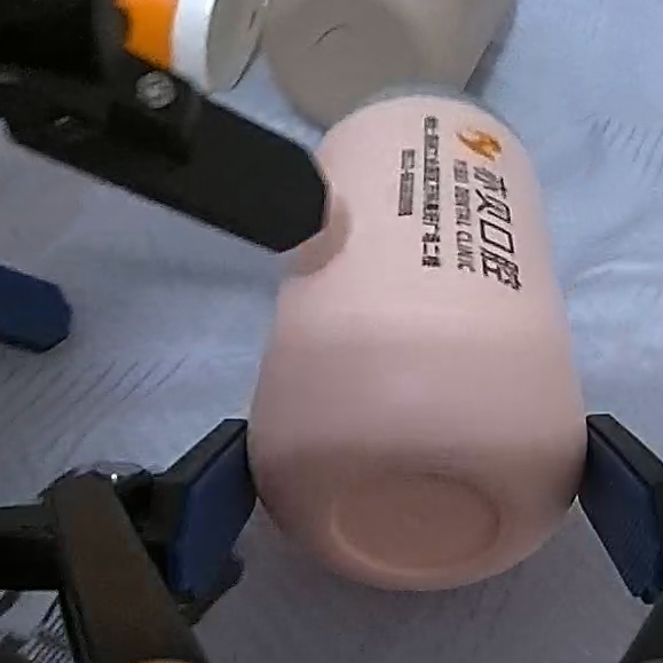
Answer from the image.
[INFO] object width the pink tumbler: 4.8 centimeters.
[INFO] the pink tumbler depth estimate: 11.3 centimeters.
